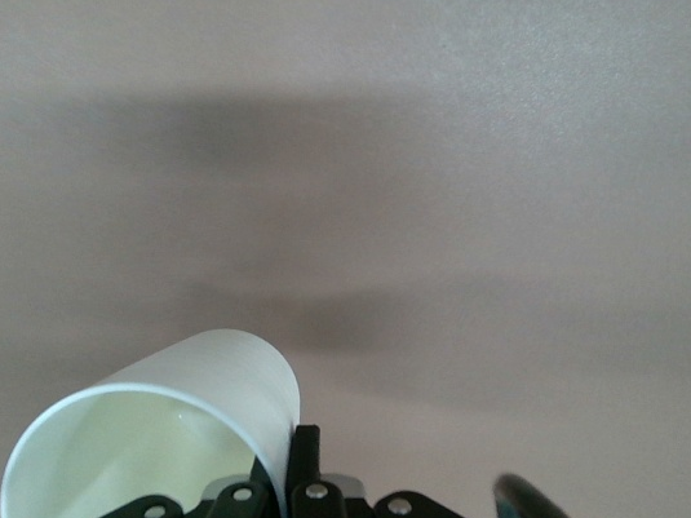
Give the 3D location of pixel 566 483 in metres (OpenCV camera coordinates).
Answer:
(0.117, 0.120, 0.267)

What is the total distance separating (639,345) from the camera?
0.793 ft

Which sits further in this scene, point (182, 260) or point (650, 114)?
point (182, 260)

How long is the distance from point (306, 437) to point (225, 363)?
33mm

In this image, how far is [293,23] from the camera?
0.693ft

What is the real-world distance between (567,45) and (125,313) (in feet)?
0.788

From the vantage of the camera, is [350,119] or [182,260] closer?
[350,119]

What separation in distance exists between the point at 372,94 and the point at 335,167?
35 millimetres

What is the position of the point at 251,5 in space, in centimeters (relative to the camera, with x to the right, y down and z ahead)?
(-4.0, -10.7, 21.0)

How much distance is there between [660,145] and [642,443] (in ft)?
0.488

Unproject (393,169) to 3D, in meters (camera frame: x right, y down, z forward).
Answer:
(0.021, -0.040, 0.226)

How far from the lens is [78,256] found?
0.817 ft

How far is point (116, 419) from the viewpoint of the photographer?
6.79 inches

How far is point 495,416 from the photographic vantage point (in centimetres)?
25.8

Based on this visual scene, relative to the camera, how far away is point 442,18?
0.679ft

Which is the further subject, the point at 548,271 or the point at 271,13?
the point at 548,271

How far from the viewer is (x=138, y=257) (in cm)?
24.7

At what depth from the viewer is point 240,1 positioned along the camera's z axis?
0.210 m

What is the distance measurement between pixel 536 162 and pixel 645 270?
72 millimetres

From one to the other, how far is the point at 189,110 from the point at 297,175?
0.057 meters

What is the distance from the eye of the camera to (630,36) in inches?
8.05
